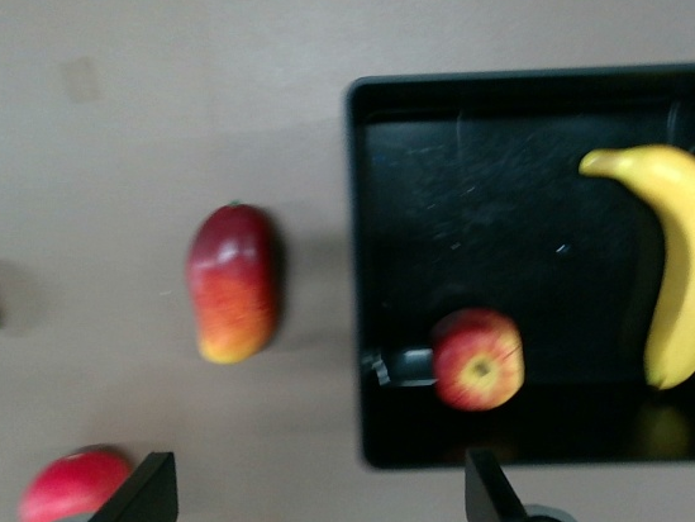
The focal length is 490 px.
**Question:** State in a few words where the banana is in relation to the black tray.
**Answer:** Inside the black tray

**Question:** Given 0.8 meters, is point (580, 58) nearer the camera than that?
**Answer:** yes

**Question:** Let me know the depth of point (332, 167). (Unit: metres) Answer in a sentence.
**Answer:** It's about 0.370 meters away.

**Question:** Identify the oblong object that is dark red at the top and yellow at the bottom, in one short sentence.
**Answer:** It is a mango.

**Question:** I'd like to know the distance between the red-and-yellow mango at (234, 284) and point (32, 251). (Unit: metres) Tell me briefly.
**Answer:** Roughly 0.186 meters in a straight line.

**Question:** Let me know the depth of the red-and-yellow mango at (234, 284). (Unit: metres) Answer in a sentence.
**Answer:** The camera is 0.336 meters from the red-and-yellow mango at (234, 284).

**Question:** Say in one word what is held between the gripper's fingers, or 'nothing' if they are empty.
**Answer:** Nothing

